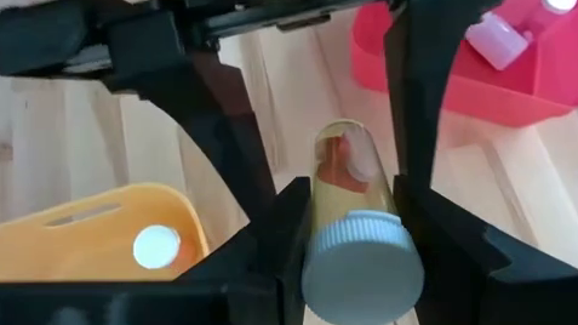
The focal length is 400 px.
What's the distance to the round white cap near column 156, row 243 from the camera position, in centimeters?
about 24.5 cm
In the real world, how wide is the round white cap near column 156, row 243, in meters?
about 0.027 m
